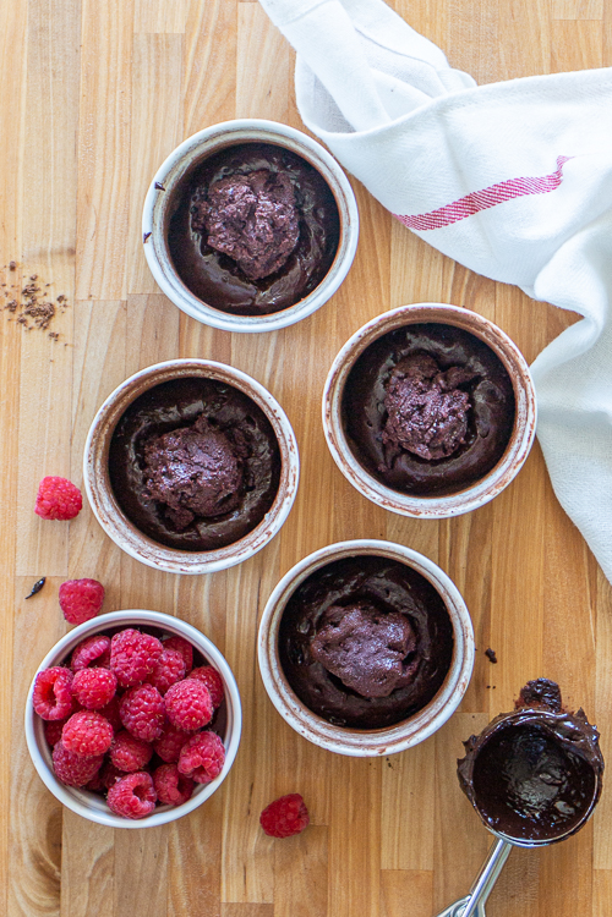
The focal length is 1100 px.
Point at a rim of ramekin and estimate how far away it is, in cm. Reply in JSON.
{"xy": [355, 736], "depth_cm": 46.0}
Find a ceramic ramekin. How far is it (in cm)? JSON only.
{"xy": [92, 800], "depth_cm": 46.2}
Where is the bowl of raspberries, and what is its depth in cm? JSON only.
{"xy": [134, 718], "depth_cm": 44.4}
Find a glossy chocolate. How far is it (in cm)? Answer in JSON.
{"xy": [381, 662], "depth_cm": 45.2}
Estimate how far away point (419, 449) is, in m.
0.46
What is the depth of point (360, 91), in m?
0.47
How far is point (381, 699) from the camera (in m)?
0.47
